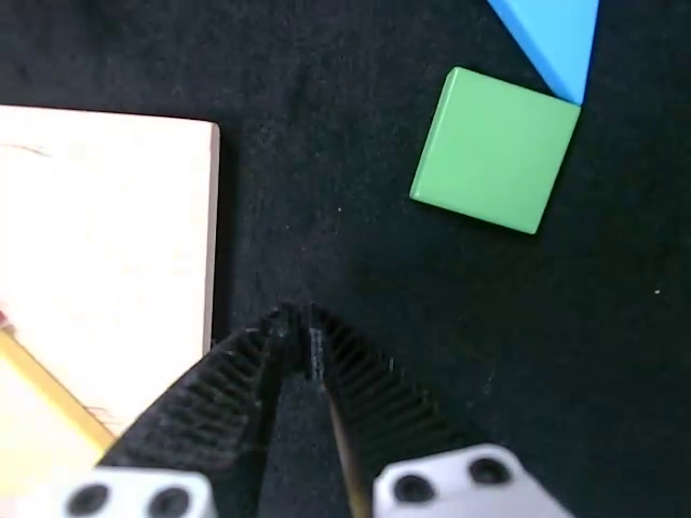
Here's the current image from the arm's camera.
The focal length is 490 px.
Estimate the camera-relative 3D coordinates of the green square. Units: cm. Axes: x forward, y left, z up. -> 12.9, -4.2, 3.1
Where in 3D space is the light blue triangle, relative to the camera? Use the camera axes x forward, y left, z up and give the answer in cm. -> 12.5, -5.4, 5.6
